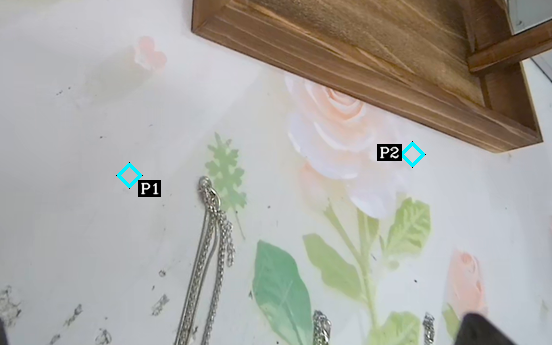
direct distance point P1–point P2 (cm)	21.0
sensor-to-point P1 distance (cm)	19.2
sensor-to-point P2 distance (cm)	33.1
